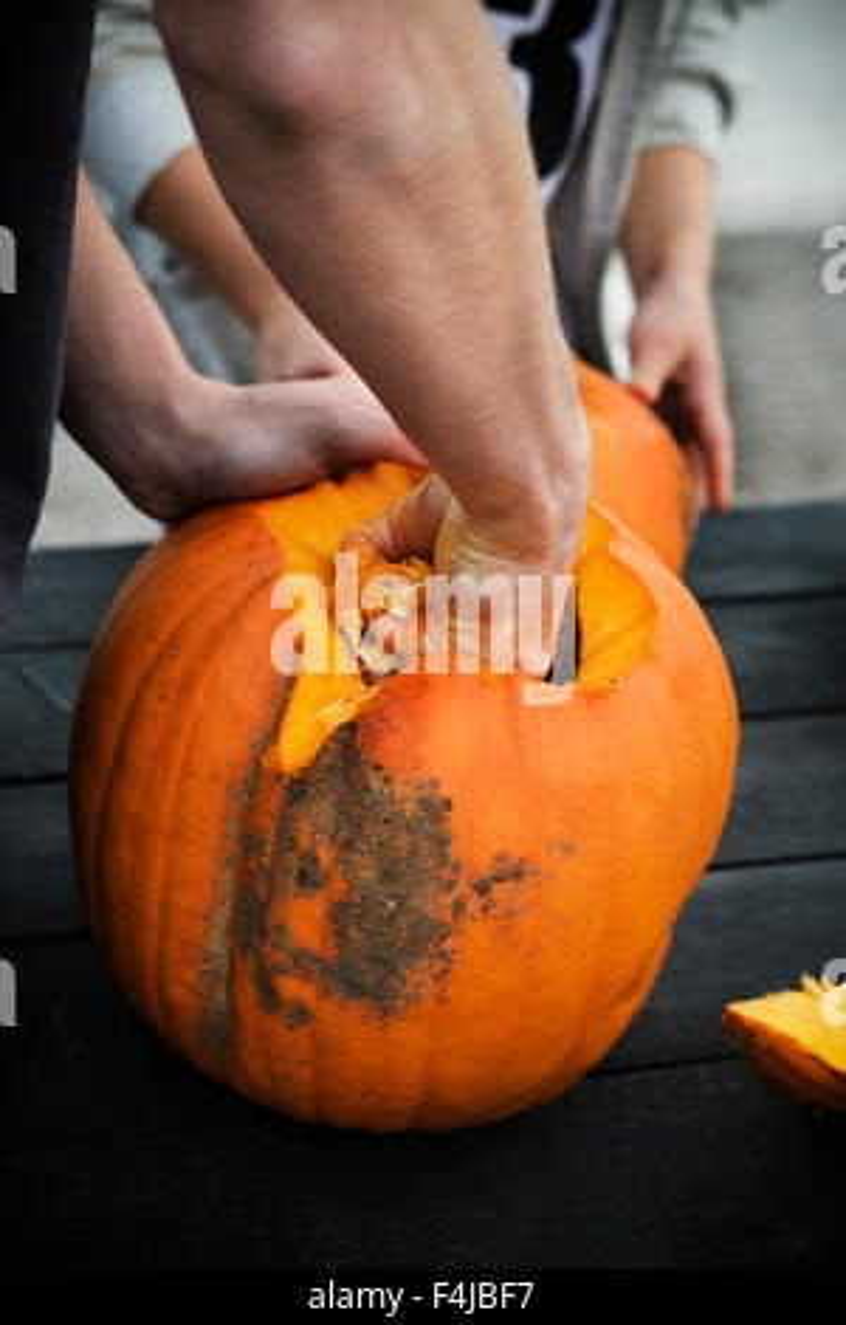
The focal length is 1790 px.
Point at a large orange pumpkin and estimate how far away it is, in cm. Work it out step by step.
Location: (387, 827)
Opposite edges: (71, 793), (703, 866)
Span in the image = sqrt((703 - 71)^2 + (866 - 793)^2) = 636 px
True span ≈ 30.0 cm
Distance = focal length * true span / span in the image = 1790 * 30.0 / 636 = 84.4 cm
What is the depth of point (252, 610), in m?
0.863
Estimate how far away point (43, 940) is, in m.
0.997
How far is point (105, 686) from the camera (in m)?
0.897
